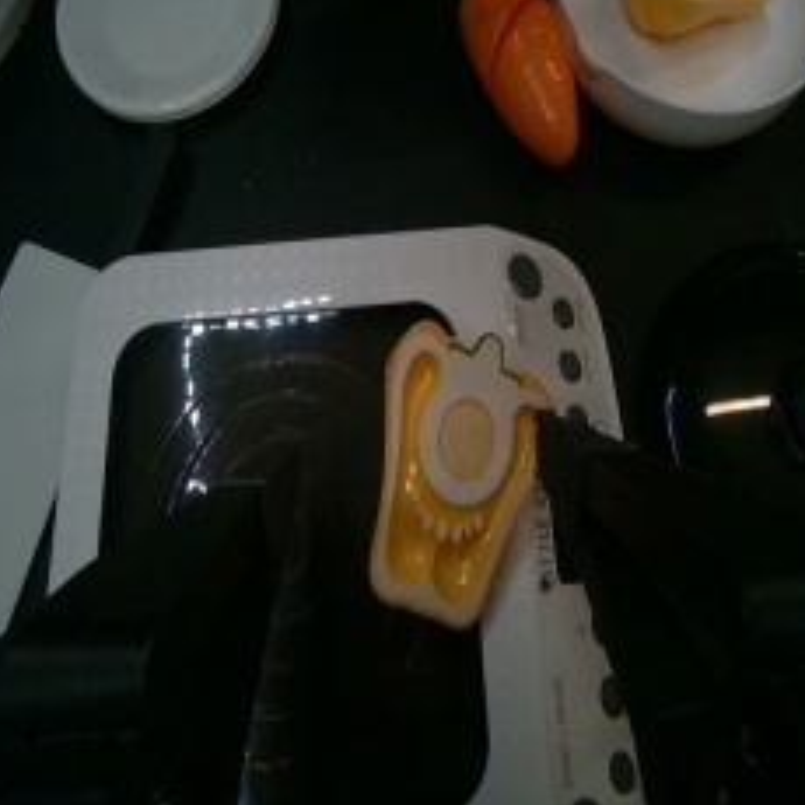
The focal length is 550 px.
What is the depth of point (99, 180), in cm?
24.8
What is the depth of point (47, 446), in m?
0.21
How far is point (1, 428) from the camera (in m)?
0.22
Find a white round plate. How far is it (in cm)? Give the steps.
Location: (166, 8)
Edges: (57, 17), (274, 17)
Apparent size = 274 - 57 = 217 px
True size ~ 10.5 cm
Depth = focal length * true size / apparent size = 550 * 10.5 / 217 = 26.6 cm
